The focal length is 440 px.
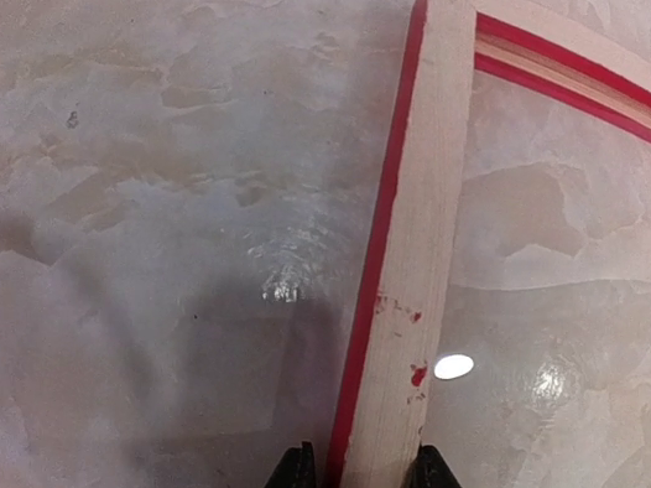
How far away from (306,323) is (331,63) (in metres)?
0.074

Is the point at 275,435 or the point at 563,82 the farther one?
the point at 563,82

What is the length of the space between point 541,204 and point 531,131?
0.080 ft

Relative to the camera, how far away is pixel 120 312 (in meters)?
0.100

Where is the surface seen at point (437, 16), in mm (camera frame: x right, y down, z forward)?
(32, -67, 115)

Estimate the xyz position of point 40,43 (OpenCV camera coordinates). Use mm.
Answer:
(-94, -65, 112)

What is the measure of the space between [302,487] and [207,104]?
0.097 meters

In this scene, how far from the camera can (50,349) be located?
9.6 cm

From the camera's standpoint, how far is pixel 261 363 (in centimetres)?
10.2

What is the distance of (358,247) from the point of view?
111 millimetres

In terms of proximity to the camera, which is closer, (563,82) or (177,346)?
(177,346)

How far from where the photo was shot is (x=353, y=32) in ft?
0.407

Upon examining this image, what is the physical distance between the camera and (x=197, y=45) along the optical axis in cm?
11.7

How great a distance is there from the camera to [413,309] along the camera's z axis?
91 millimetres

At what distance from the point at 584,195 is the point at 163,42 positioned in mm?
139

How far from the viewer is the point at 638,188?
127 millimetres

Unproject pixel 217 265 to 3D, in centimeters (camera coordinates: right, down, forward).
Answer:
(-2.7, 0.5, 10.6)

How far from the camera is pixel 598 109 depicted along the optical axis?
0.130m

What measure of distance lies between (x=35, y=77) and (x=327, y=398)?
0.421ft

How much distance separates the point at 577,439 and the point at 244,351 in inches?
3.92
